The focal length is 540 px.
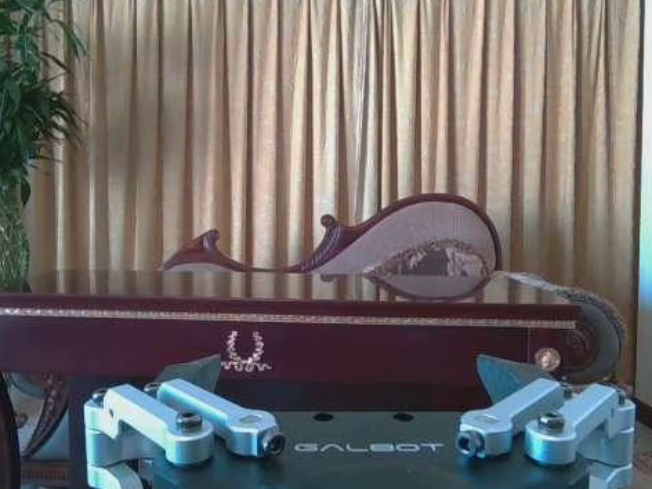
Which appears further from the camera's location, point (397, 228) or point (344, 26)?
point (344, 26)

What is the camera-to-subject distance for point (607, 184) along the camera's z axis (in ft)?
10.066

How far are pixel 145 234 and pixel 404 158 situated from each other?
1578 millimetres

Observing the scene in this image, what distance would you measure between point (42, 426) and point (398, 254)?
1465 millimetres

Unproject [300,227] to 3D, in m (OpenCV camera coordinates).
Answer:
(-0.148, -0.101, 3.134)

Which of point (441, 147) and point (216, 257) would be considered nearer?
point (216, 257)

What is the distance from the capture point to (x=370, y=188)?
308.0 centimetres

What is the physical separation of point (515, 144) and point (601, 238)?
2.384 ft

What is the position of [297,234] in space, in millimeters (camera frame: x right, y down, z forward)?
(-164, -61, 3138)

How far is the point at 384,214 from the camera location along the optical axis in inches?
101.77

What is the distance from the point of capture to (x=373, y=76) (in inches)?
120.78

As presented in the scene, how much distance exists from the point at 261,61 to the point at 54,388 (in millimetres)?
2131

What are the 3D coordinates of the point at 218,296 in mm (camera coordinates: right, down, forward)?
(-197, 95, 997)

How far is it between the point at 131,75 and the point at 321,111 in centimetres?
113.1

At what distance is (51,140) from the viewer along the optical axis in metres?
3.117

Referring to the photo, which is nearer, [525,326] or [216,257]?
[525,326]

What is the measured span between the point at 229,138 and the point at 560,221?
6.405 feet

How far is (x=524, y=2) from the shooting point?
120.23 inches

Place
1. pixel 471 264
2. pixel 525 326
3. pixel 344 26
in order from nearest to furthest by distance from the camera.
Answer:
pixel 525 326 < pixel 471 264 < pixel 344 26

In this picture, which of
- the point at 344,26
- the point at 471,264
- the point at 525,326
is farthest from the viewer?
the point at 344,26

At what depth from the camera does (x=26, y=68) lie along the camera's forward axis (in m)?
2.527

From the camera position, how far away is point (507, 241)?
10.150ft

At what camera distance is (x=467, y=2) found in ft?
10.073
